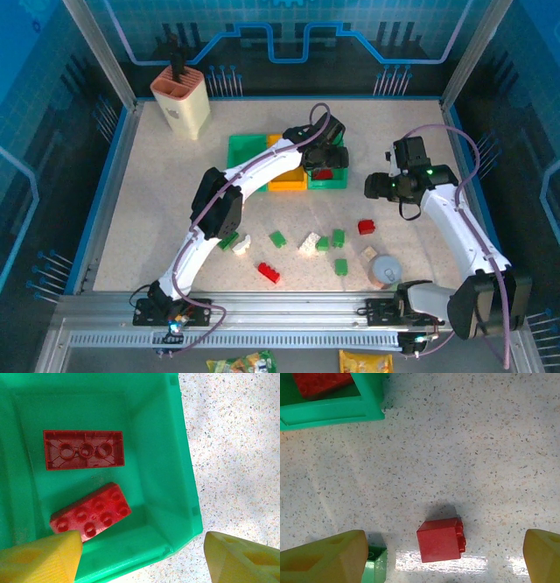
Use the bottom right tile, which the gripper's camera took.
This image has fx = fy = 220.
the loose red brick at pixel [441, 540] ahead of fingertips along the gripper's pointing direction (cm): 8
